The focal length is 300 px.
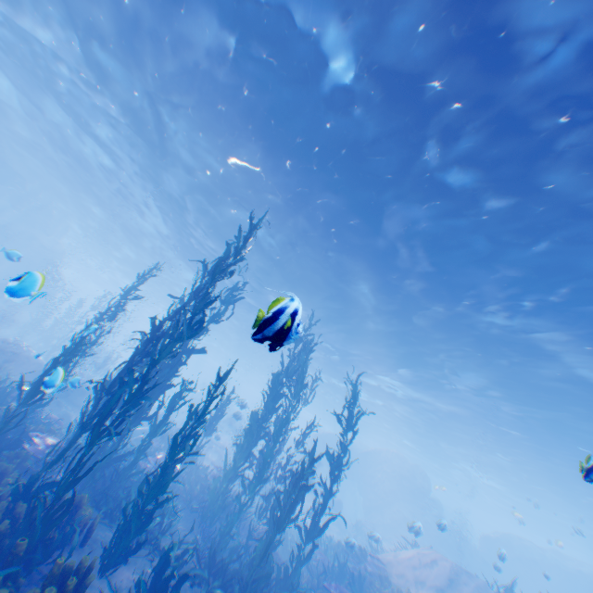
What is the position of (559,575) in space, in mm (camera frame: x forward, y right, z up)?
(27734, 24571, -26131)

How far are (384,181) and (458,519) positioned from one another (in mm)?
59865

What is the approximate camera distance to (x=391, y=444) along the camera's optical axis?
46.5 metres

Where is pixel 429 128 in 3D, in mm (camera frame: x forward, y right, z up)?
(8305, 3724, 4710)

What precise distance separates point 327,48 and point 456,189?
550cm

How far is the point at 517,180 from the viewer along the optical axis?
27.3ft

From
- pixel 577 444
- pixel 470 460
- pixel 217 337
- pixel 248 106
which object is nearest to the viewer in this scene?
pixel 248 106

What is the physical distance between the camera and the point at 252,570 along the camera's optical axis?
719 cm

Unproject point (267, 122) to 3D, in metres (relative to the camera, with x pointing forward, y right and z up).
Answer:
(10.60, -1.04, 6.21)

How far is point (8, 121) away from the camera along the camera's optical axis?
19.8m

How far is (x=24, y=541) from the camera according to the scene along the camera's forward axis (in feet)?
16.0

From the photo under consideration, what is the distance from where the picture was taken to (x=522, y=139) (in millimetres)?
7523

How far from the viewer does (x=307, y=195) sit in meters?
12.5

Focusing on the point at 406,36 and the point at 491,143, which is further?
the point at 491,143

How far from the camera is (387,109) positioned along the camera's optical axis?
8.42 meters

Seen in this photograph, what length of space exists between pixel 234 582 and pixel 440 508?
1482 inches

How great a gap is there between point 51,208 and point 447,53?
3504cm

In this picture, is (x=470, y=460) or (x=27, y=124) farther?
(x=470, y=460)

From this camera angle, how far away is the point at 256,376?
55.0 metres

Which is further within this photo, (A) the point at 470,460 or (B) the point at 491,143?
(A) the point at 470,460

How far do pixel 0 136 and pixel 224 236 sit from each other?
64.0ft

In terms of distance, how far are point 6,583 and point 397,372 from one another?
2222 centimetres

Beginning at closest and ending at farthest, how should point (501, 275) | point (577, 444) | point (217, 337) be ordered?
point (501, 275) → point (577, 444) → point (217, 337)
